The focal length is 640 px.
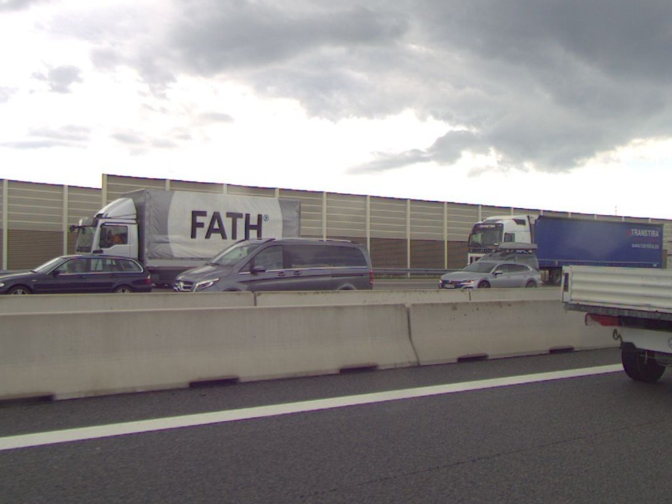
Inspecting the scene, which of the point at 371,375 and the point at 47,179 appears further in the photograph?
the point at 47,179

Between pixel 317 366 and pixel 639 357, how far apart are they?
3.44m

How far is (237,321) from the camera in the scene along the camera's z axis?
7226 millimetres

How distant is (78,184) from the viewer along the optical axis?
42.0 meters

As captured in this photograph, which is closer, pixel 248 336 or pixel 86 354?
pixel 86 354

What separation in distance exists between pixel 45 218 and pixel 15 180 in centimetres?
305

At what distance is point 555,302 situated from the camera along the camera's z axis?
563 cm

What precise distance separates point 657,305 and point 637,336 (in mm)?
359

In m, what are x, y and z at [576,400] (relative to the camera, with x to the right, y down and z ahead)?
(2.34, 1.41, 6.72)

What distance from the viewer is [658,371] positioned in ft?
17.6

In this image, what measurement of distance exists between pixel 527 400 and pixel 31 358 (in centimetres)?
486

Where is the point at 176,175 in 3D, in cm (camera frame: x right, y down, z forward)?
(-1001, -460, 3912)

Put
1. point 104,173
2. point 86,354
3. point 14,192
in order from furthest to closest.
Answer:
point 14,192
point 104,173
point 86,354

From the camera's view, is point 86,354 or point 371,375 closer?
point 86,354

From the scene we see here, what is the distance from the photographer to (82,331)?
6.11m

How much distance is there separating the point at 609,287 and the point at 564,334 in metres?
1.33

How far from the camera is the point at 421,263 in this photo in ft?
161

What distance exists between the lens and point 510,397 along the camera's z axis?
21.7 feet

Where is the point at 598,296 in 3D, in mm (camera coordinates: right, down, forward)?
(2036, 331, 5372)

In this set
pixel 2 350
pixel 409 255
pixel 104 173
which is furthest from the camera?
pixel 409 255

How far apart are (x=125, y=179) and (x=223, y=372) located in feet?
107

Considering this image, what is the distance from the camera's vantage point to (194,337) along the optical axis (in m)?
6.85

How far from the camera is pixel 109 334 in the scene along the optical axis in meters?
6.28
